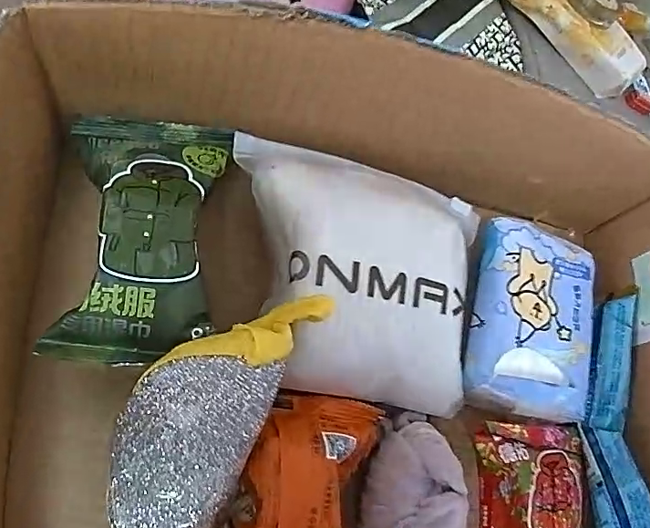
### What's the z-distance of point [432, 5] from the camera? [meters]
I'd say 0.833 m.

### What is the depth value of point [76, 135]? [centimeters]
That's 24.2 cm.

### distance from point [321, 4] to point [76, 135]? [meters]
Straight line: 0.647 m.

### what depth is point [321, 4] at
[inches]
Roughly 30.9 in.

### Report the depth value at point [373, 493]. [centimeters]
Somewhere near 22.9 cm.

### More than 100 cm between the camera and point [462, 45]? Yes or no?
No

